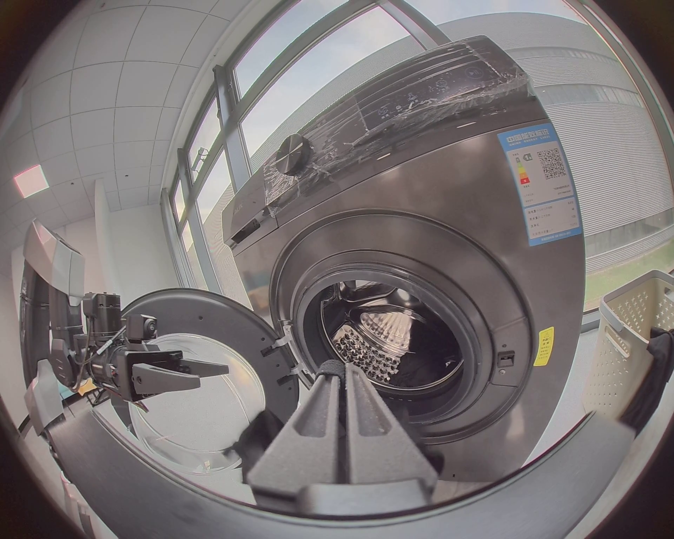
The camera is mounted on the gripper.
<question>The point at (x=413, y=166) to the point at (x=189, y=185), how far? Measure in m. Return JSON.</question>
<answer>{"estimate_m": 3.235}</answer>
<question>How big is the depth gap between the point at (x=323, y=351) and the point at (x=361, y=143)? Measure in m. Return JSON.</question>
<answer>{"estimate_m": 0.227}</answer>
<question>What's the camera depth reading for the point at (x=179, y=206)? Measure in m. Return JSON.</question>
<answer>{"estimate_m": 2.572}</answer>
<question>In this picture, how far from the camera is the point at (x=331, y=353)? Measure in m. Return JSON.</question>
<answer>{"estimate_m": 0.416}</answer>
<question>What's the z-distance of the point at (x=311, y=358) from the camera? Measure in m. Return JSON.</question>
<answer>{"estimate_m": 0.361}</answer>
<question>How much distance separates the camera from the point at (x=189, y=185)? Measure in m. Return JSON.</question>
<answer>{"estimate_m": 2.120}</answer>
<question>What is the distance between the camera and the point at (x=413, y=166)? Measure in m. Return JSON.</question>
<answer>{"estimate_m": 0.161}</answer>
